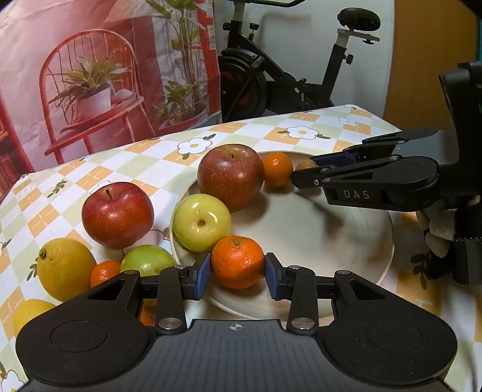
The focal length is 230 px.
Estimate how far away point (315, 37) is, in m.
0.989
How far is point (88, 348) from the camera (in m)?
0.042
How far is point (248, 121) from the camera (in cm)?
41.2
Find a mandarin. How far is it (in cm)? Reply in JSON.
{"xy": [237, 261], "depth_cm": 13.6}
